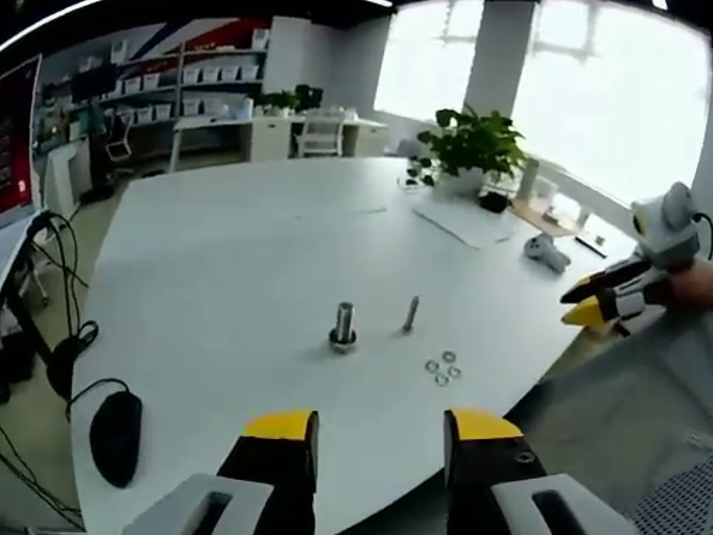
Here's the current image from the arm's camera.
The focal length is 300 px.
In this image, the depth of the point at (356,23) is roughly 4.23 metres.
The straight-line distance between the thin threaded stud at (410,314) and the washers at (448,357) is 0.08 metres.
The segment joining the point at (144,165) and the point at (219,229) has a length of 4.69 metres.
